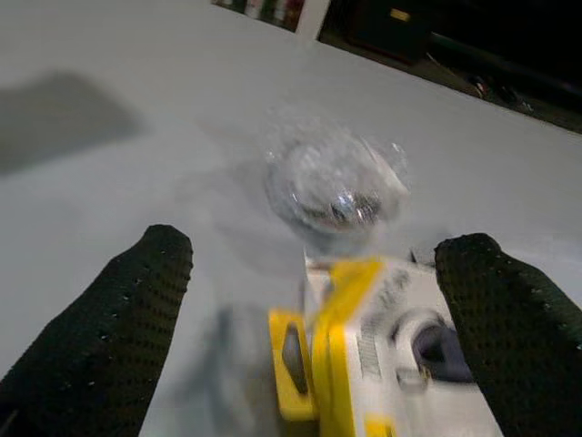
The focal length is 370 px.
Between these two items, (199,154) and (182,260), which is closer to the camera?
(182,260)

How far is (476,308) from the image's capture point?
0.275 ft

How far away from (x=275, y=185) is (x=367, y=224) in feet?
0.212

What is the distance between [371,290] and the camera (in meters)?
0.167

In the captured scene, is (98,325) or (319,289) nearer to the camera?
(98,325)

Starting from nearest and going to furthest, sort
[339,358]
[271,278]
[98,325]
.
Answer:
[98,325] → [339,358] → [271,278]

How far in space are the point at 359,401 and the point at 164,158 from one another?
205mm

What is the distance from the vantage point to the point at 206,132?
30.9 centimetres

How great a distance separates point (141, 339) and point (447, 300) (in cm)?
7.6

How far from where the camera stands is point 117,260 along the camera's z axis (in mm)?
79

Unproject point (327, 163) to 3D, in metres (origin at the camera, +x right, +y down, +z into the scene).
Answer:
(0.023, -0.032, 0.239)

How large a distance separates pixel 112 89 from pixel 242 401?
269mm

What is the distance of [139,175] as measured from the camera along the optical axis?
24.8 cm

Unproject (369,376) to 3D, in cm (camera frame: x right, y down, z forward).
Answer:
(3.4, 7.2, 16.1)

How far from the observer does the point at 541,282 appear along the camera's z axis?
7.2 cm

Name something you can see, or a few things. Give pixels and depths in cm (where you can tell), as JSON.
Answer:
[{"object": "crumpled clear plastic wrapper", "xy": [336, 187]}, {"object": "yellow package", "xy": [337, 365], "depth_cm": 16.2}]

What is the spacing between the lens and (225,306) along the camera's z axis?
0.199m

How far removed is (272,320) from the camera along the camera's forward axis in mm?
178
